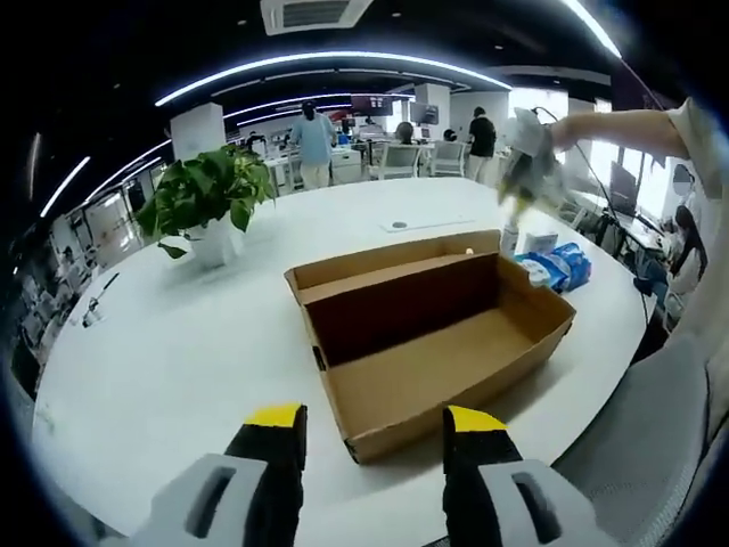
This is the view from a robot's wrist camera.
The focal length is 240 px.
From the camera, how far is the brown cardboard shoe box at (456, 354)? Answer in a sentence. It's roughly 29.6 centimeters from the lens.
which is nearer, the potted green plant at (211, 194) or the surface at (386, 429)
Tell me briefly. Should be the surface at (386, 429).
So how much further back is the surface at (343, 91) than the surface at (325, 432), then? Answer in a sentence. The surface at (343, 91) sits 428.5 centimeters further back.
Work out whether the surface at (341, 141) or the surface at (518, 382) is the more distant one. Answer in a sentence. The surface at (341, 141) is more distant.
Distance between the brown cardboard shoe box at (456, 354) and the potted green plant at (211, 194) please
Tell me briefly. Around 53.7 centimeters.
